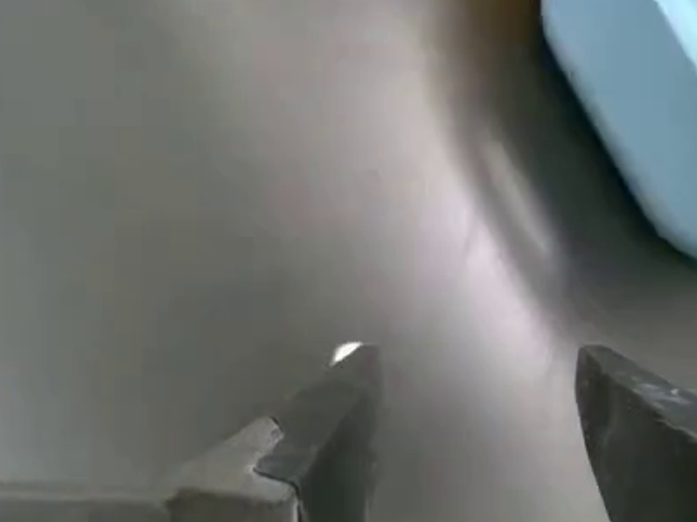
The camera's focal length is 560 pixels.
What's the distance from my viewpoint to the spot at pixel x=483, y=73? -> About 232 mm
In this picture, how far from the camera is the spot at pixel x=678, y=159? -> About 180 mm
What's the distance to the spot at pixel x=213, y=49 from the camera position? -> About 245 mm
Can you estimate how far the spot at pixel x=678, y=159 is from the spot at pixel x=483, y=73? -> About 89 mm
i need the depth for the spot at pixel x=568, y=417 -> About 196 mm
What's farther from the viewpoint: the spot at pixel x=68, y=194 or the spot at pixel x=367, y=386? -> The spot at pixel x=68, y=194
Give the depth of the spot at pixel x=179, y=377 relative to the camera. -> About 214 mm
